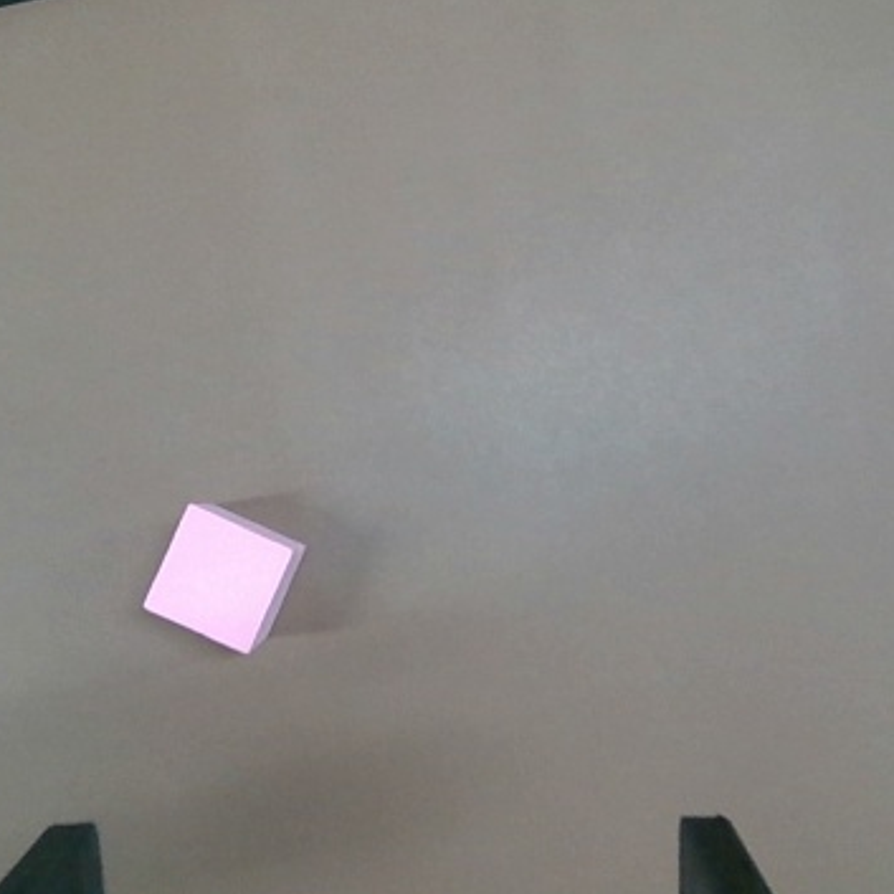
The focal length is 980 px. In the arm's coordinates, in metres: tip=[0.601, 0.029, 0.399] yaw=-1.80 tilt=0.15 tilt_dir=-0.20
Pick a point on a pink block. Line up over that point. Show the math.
Pink block: pixel (226, 573)
Where the gripper would land: (438, 603)
Error right in the image ≈ -0.108 m
Error up in the image ≈ 0.023 m
Image right, in the arm's axes = (cos(yaw), sin(yaw)) = (cos(-1.80), sin(-1.80)) = (-0.227, -0.974)
Image up, in the arm's axes = (-sin(yaw), cos(yaw)) = (0.974, -0.227)
Move = error right × image right + error up × image up = -0.108 × (-0.227, -0.974) + 0.023 × (0.974, -0.227) = (0.047, 0.100) m
Goal = tip + move = (0.601, 0.029) + (0.047, 0.100) = (0.648, 0.129) m
Distance to move = √(0.047² + 0.100²) = 0.110 m
Lined up before the move (within 0.02 m)? 0.110 ≥ 0.02, so no
